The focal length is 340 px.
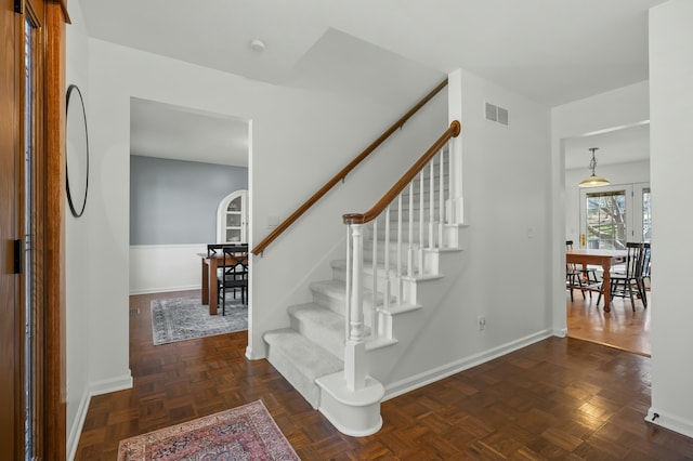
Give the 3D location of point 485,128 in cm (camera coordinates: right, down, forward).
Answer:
(123, -91, 302)

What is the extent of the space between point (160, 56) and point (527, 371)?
148 inches

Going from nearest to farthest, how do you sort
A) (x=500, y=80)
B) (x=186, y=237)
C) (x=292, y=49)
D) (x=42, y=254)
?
(x=42, y=254)
(x=292, y=49)
(x=500, y=80)
(x=186, y=237)

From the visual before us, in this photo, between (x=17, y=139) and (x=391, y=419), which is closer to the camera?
(x=17, y=139)

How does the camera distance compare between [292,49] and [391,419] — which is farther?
[292,49]

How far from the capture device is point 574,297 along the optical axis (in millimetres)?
5633

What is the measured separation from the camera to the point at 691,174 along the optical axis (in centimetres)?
192

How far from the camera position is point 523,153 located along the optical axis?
11.1 feet

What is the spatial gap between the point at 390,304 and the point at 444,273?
0.52 m

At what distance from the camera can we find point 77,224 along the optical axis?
1934 millimetres

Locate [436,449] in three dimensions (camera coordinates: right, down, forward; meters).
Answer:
(0.47, 1.13, 1.76)

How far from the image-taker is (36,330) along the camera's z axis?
1.31m

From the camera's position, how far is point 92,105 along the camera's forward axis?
2.34 metres

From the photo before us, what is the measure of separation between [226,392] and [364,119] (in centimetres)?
282

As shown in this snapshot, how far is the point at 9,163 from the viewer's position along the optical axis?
1004 mm

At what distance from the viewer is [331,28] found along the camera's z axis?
2.49m

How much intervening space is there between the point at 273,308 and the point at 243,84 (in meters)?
1.95

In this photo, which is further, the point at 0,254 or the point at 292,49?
the point at 292,49

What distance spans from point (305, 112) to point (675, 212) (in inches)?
110

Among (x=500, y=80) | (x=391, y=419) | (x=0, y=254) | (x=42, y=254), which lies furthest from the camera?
(x=500, y=80)

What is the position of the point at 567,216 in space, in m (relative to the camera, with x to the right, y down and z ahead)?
(5.23, -0.32, 8.05)

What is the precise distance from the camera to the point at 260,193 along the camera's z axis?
2.96 m

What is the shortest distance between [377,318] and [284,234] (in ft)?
3.94
